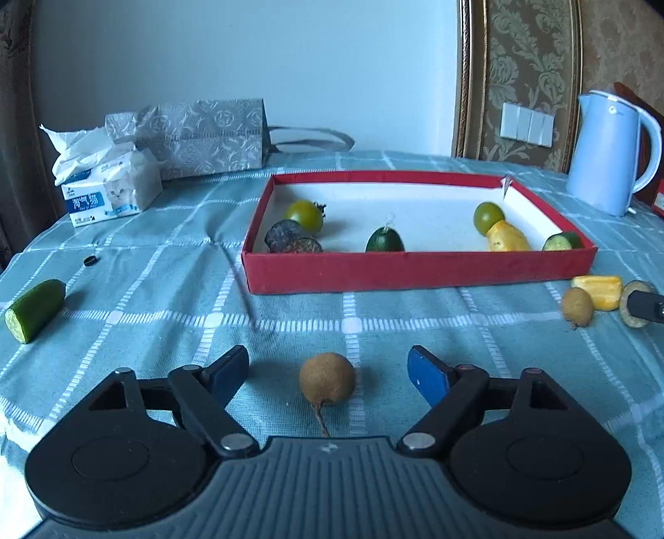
Along the camera's viewing axis, point (x=509, y=115) is 23.4 inches out.
The depth of point (x=90, y=245) is 11.3 inches.
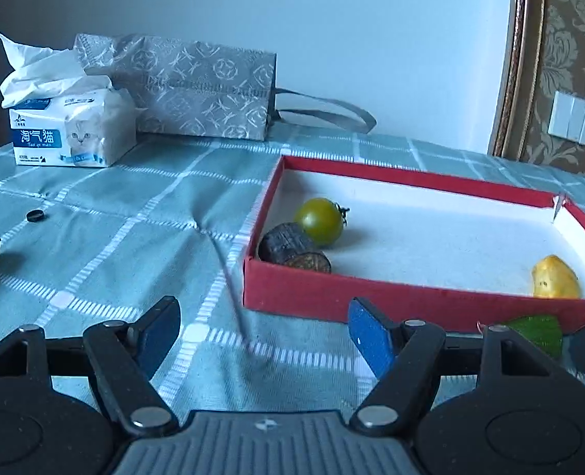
Along the camera's viewing axis, point (x=292, y=278) is 8.0 inches out.
The depth of point (x=289, y=92) is 22.0 inches.
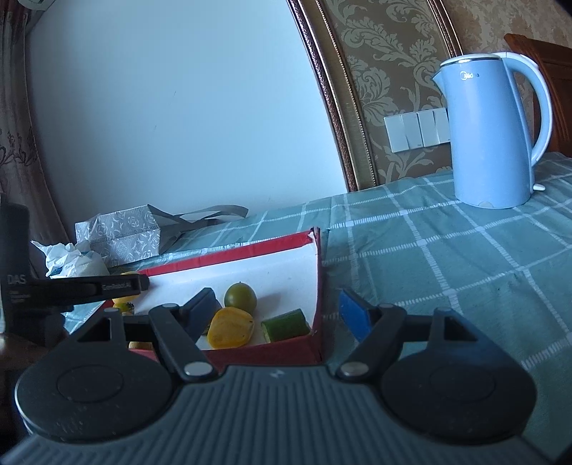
Along the camera's viewing axis, point (x=400, y=283) is 9.7 inches out.
The depth of point (x=434, y=189) is 17.2 inches.
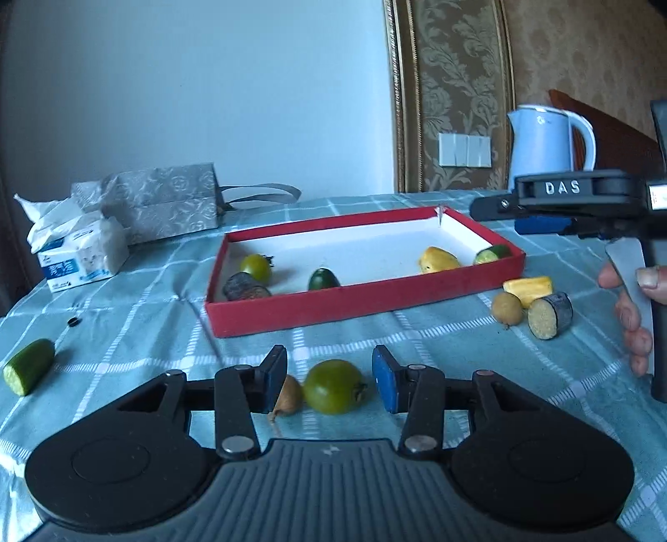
Along the camera's viewing axis, point (x=169, y=322) is 10.6 inches out.
The depth of point (x=466, y=332) is 9.4 inches.
